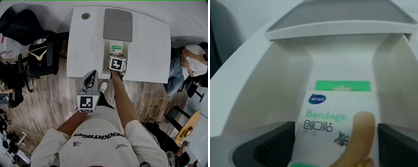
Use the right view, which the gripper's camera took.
[request] From where this photo was taken, how far away is the spot at x=318, y=32? I need it in m. Format: JSON
[reply] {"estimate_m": 0.119}
[request] Depth to the spot at x=241, y=16, please. I need it in m. Format: JSON
[reply] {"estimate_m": 0.499}
[request] Is it the spot at x=242, y=41 or the spot at x=405, y=38 that's farther from the camera? Format: JSON
[reply] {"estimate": "spot at x=242, y=41"}
[request] what is distance of the spot at x=403, y=36 to the camera
I need it in m. Format: JSON
[reply] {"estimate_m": 0.092}
